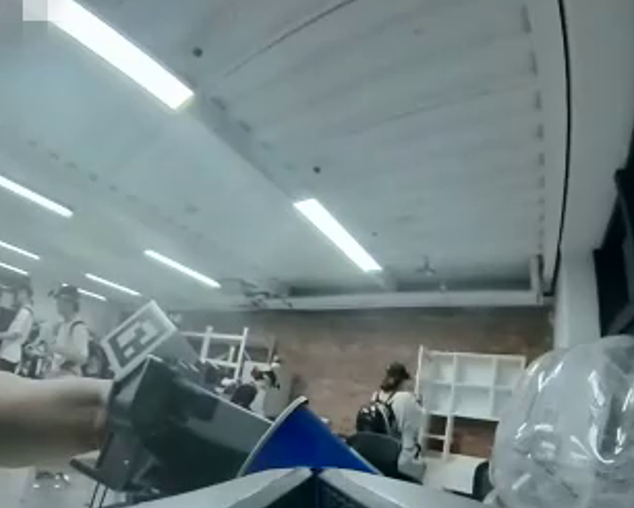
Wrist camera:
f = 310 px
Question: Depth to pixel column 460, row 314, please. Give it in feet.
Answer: 10.8 feet

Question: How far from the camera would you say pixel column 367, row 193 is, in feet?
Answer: 8.2 feet

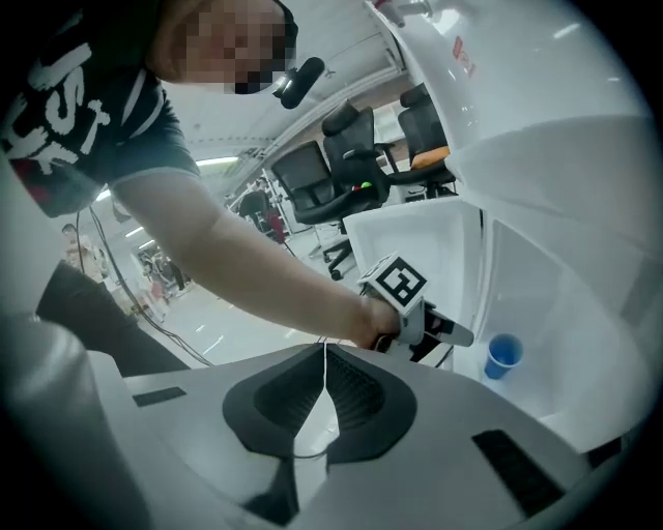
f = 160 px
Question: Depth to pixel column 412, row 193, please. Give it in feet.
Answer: 9.0 feet

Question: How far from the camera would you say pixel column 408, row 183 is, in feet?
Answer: 2.8 feet

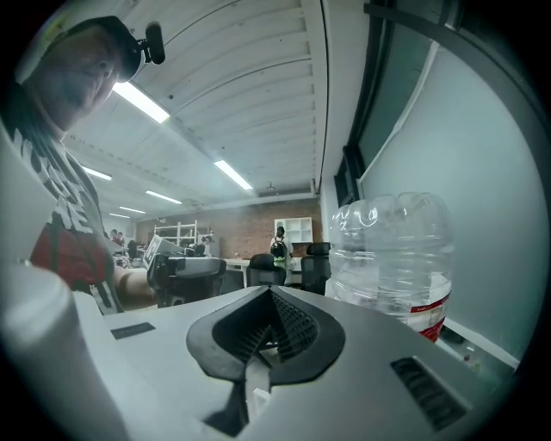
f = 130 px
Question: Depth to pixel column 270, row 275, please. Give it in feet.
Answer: 4.3 feet

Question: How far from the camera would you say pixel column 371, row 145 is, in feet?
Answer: 3.7 feet

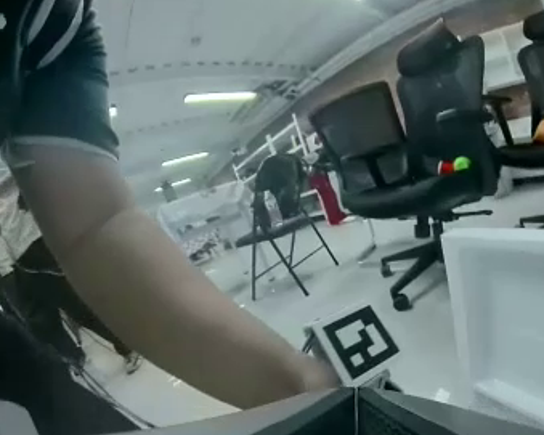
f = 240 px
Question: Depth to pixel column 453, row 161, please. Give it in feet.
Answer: 2.9 feet

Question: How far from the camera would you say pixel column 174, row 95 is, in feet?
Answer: 12.7 feet

